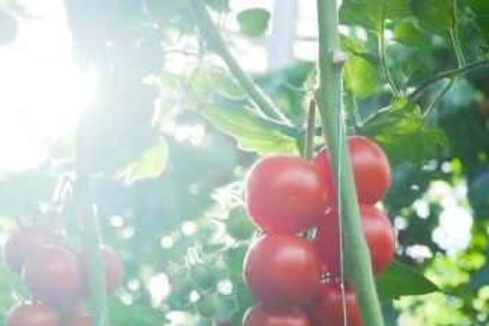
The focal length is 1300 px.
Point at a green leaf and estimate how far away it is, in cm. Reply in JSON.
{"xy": [248, 129], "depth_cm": 109.9}
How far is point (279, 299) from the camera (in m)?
1.061
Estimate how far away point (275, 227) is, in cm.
105.5
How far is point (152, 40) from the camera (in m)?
1.194
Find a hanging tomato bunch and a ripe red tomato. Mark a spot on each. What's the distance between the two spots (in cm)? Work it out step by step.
Hanging tomato bunch: at (302, 258), depth ≈ 102.6 cm
Ripe red tomato: at (285, 194), depth ≈ 101.4 cm
Gap in the image plane ≈ 5.2 cm
Depth gap = 102.6 - 101.4 = 1.2 cm
Straight-line distance = √(gap in the image plane² + depth gap²) = √(5.2² + 1.2²) = 5.3 cm
